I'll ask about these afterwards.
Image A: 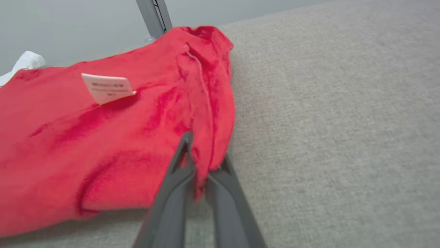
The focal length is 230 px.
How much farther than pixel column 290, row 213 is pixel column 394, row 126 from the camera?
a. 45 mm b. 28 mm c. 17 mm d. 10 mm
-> b. 28 mm
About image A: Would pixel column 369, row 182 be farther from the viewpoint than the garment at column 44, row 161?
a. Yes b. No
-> b. No
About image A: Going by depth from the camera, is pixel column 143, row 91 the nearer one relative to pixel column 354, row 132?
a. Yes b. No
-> b. No
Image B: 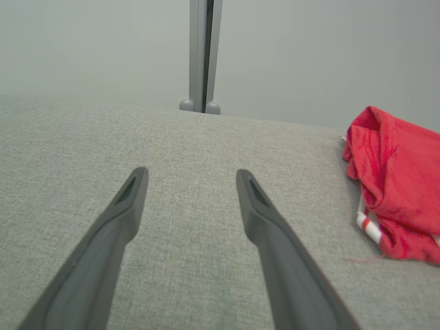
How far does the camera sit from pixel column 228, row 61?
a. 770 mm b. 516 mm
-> b. 516 mm
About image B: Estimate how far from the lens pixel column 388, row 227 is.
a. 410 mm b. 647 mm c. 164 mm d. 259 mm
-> c. 164 mm
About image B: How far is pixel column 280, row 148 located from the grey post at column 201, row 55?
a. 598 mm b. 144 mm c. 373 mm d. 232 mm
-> c. 373 mm
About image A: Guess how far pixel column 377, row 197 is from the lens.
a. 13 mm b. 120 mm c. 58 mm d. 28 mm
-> b. 120 mm
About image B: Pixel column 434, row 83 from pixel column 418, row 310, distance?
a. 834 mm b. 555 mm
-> b. 555 mm
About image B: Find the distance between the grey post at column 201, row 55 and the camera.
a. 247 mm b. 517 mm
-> b. 517 mm
